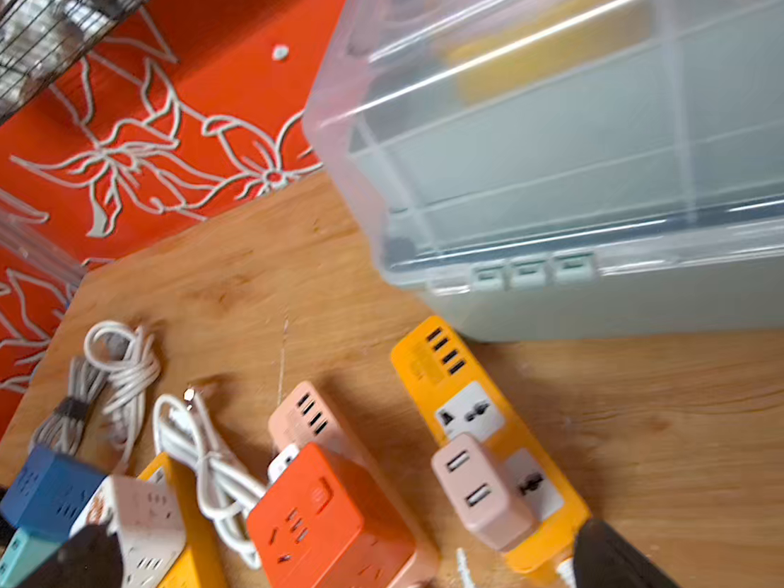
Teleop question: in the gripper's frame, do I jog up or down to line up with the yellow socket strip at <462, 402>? Down.
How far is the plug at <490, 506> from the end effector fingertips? roughly 147 mm
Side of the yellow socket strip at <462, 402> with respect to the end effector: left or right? right
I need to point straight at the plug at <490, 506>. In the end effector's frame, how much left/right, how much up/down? Right: 66 mm and down: 96 mm.
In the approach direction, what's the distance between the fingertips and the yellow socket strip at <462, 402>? About 175 mm.
